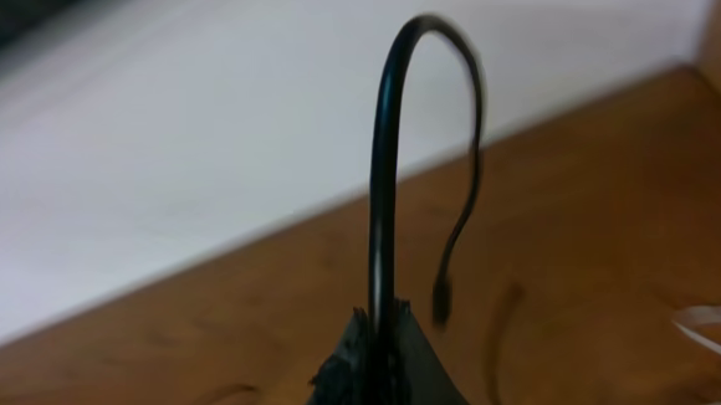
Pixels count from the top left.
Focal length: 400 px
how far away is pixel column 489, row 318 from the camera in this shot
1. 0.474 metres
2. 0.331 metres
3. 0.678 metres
1
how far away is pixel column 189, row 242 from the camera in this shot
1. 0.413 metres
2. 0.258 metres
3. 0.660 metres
3
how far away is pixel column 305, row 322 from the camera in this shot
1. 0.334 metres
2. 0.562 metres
2
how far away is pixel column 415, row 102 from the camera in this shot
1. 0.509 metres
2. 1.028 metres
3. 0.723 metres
1
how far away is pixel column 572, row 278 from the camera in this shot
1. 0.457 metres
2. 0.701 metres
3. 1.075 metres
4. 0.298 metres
1
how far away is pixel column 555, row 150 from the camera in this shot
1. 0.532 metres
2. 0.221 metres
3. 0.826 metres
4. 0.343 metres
1
